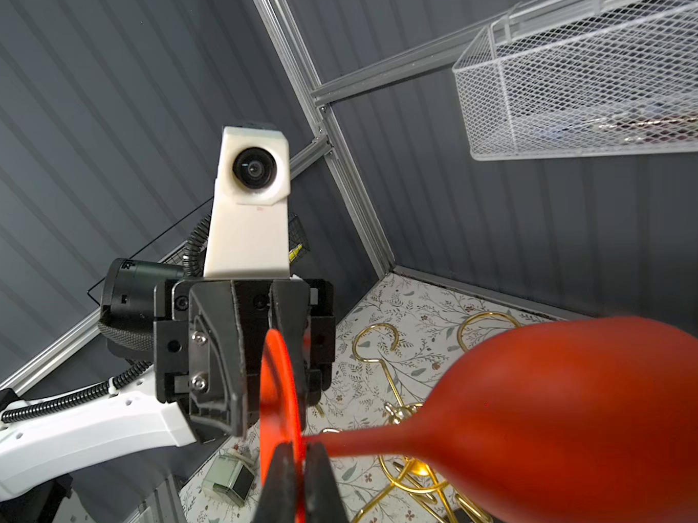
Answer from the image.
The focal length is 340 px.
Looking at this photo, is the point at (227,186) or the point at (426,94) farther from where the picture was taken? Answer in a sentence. The point at (426,94) is the farther one.
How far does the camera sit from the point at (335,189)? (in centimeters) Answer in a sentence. Its depth is about 88.4 cm.
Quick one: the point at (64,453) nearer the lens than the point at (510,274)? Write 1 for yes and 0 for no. 1
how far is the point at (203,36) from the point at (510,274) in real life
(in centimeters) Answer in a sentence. It's about 74.6 cm.
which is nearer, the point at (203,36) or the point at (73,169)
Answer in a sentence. The point at (73,169) is closest.
